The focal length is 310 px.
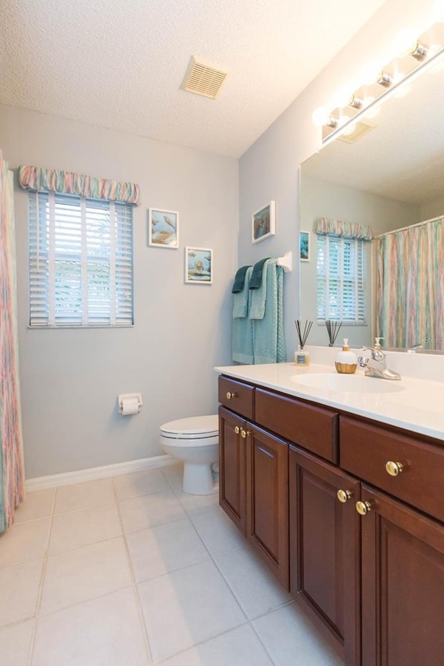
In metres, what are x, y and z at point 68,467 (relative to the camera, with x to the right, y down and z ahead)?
(-1.05, 0.93, 2.10)

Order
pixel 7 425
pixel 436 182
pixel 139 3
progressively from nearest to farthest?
1. pixel 436 182
2. pixel 139 3
3. pixel 7 425

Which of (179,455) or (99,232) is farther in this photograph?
(99,232)

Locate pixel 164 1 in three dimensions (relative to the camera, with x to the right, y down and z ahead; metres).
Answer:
(-0.25, -1.41, 1.35)

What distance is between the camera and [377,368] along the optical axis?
1230mm

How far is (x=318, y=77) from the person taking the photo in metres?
1.71

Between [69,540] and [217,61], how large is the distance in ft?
8.36

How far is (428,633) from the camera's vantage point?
0.60 meters

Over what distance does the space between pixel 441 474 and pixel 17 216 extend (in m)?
2.45

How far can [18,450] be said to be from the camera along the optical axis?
1.79 meters

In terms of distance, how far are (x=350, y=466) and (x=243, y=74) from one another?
200 cm

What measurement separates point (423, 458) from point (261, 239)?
1.83 meters

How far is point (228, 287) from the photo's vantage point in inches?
101

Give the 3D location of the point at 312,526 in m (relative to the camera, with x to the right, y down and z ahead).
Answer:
(0.28, 0.60, 0.93)

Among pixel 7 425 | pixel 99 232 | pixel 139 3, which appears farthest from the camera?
pixel 99 232

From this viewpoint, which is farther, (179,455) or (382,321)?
(179,455)

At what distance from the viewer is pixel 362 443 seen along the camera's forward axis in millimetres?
758

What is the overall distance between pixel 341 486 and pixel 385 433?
0.22 meters

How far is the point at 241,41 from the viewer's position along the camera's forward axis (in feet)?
4.99

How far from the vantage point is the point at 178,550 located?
142cm

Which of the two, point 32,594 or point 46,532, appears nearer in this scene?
point 32,594

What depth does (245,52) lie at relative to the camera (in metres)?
1.57

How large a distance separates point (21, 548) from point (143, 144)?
101 inches
